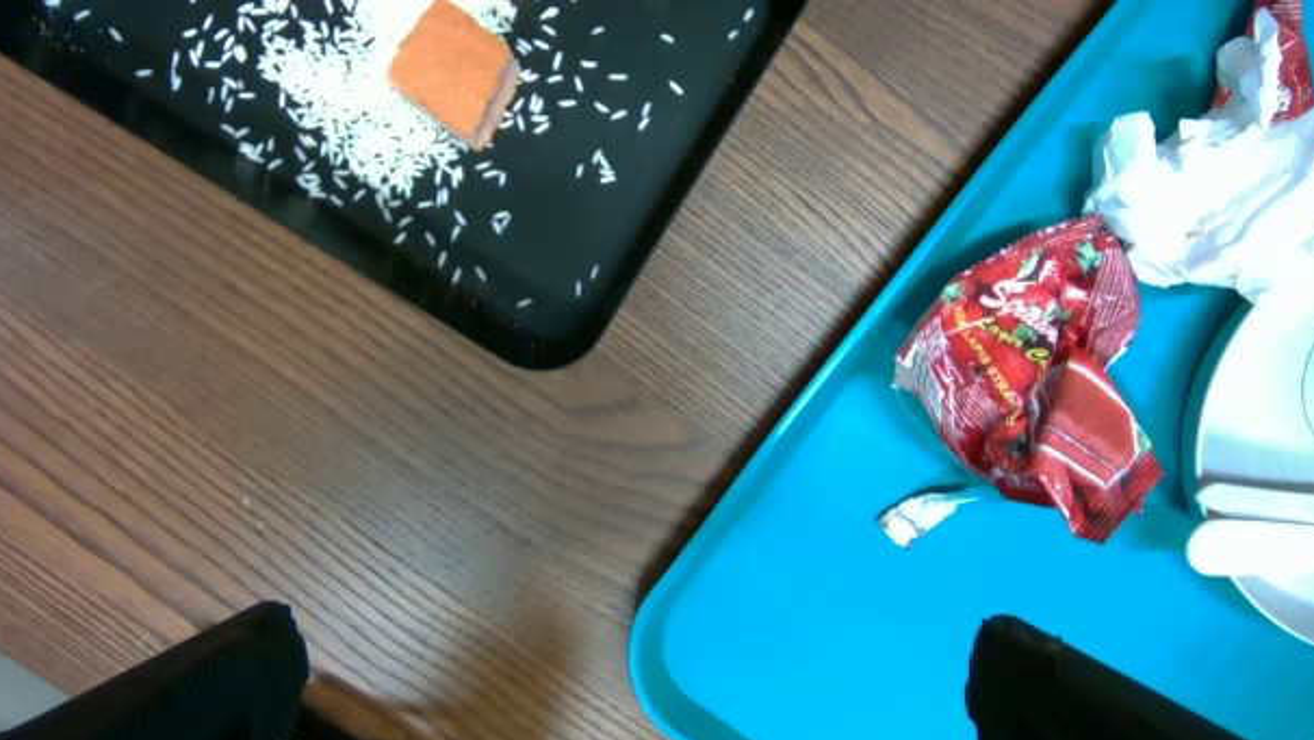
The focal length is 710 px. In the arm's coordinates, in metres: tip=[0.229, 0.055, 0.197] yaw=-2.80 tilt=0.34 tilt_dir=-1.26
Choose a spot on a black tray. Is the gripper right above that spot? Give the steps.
Black tray: at (532, 304)
Going straight down, the gripper lands at: (630, 414)
Gap right in the picture: about -0.041 m
Gap up in the picture: about 0.046 m
Picture right, in the arm's axes = (cos(yaw), sin(yaw)) = (cos(-2.80), sin(-2.80)) = (-0.942, -0.335)
Picture up, in the arm's axes = (-sin(yaw), cos(yaw)) = (0.335, -0.942)
Move = gap right * picture right + gap up * picture up = -0.041 * (-0.942, -0.335) + 0.046 * (0.335, -0.942) = (0.054, -0.030) m
Goal = tip + move = (0.229, 0.055) + (0.054, -0.030) = (0.283, 0.025) m
Distance to move = sqrt(0.054^2 + (-0.030)^2) = 0.062 m
Lined up (within 0.02 m)? 0.062 >= 0.02, so no
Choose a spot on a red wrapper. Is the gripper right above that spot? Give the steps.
Red wrapper: at (1022, 333)
Going straight down, the gripper lands at: (630, 414)
Gap right in the picture: about 0.151 m
Gap up in the picture: about 0.037 m
Picture right, in the arm's axes = (cos(yaw), sin(yaw)) = (cos(-2.80), sin(-2.80)) = (-0.942, -0.335)
Picture up, in the arm's axes = (-sin(yaw), cos(yaw)) = (0.335, -0.942)
Move = gap right * picture right + gap up * picture up = 0.151 * (-0.942, -0.335) + 0.037 * (0.335, -0.942) = (-0.130, -0.085) m
Goal = tip + move = (0.229, 0.055) + (-0.130, -0.085) = (0.099, -0.030) m
Distance to move = sqrt((-0.130)^2 + (-0.085)^2) = 0.155 m
Lined up (within 0.02 m)? 0.155 >= 0.02, so no
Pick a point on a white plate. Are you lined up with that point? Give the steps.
White plate: at (1265, 415)
Going straight down, the gripper lands at: (630, 414)
Gap right in the picture: about 0.263 m
Gap up in the picture: about 0.004 m
Picture right, in the arm's axes = (cos(yaw), sin(yaw)) = (cos(-2.80), sin(-2.80)) = (-0.942, -0.335)
Picture up, in the arm's axes = (-sin(yaw), cos(yaw)) = (0.335, -0.942)
Move = gap right * picture right + gap up * picture up = 0.263 * (-0.942, -0.335) + 0.004 * (0.335, -0.942) = (-0.246, -0.092) m
Goal = tip + move = (0.229, 0.055) + (-0.246, -0.092) = (-0.017, -0.037) m
Distance to move = sqrt((-0.246)^2 + (-0.092)^2) = 0.263 m
Lined up (within 0.02 m)? 0.263 >= 0.02, so no
